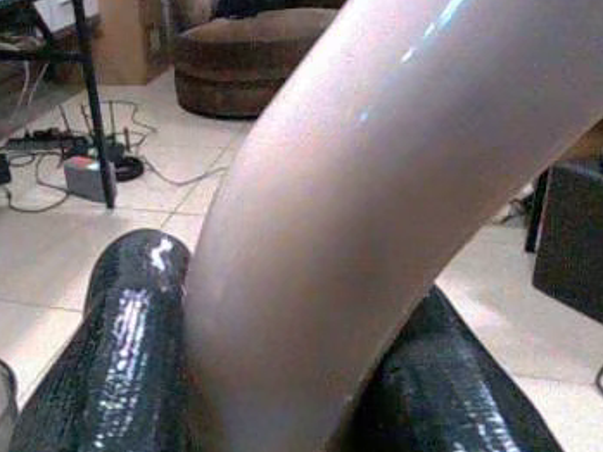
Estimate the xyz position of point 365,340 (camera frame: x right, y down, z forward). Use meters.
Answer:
(0.006, 0.010, 0.065)

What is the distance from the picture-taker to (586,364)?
4.306 ft

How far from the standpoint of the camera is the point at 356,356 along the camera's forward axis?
65 mm

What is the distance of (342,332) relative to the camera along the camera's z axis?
6.3 cm

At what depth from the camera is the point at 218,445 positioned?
7.1cm

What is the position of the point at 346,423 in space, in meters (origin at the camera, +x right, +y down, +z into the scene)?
(0.004, 0.019, 0.070)

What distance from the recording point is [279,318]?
6.4 centimetres

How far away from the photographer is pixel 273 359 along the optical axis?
0.065m

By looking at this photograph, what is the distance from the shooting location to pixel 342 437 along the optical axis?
0.071m

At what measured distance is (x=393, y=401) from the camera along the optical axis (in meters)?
0.066

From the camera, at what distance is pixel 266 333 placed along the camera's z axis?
6.4 cm
